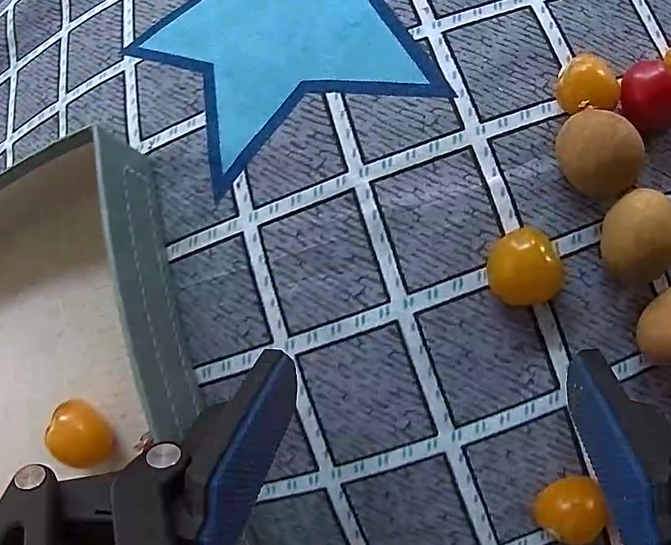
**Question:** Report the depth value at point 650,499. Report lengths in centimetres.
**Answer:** ~6.0cm.

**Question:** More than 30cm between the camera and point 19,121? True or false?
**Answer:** False.

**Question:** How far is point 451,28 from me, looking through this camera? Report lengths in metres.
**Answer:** ~0.153m.

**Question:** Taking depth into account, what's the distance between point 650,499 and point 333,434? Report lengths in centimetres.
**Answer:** ~10.3cm.

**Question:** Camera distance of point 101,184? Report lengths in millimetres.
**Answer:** ~136mm.

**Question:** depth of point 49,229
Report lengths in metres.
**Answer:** ~0.183m.

